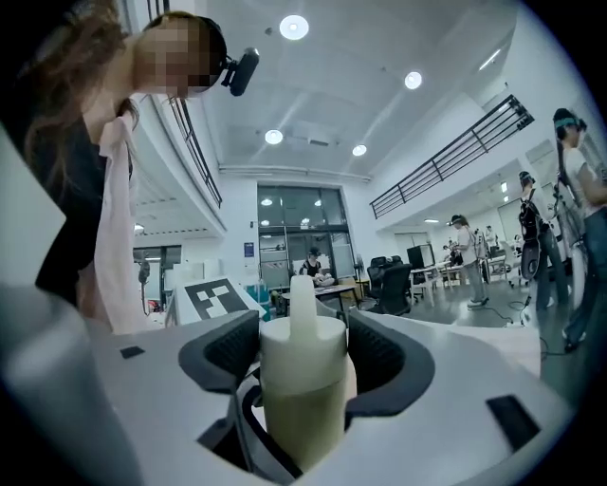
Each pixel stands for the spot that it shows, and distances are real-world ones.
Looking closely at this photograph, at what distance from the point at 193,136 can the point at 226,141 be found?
2309 mm

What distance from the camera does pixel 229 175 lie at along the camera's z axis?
4593mm

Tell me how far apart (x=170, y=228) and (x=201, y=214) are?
199.0 centimetres

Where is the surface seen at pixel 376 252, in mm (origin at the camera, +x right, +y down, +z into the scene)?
(3001, 437, 5330)

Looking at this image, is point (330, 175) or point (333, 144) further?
point (330, 175)

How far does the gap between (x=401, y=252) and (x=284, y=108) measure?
7.07 metres

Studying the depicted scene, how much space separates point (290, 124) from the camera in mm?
3650

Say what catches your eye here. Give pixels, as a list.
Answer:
- lid (303, 336)

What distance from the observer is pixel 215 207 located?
2.99 metres

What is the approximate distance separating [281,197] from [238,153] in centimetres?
223.6

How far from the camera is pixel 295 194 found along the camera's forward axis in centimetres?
543.0

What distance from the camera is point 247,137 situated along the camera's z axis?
3.83 m

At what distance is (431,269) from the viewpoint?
7.354 ft

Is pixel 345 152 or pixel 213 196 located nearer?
pixel 213 196

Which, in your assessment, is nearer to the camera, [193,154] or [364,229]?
[193,154]

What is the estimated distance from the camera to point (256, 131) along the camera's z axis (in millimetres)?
3707

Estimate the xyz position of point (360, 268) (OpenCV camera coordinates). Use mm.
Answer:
(1898, 858, 4299)

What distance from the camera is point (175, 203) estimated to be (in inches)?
88.65
